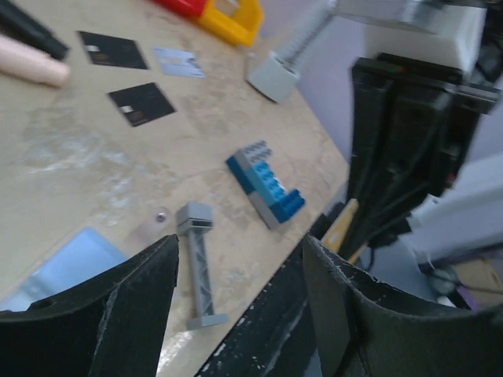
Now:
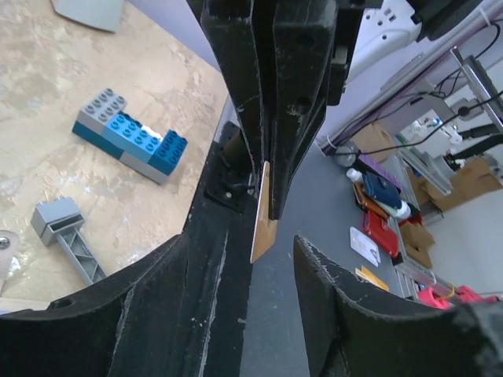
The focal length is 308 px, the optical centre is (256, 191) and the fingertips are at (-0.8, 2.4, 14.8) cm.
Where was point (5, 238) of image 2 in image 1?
[164, 214]
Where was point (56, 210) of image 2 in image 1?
[198, 211]
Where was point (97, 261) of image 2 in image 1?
[207, 265]
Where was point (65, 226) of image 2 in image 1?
[199, 226]
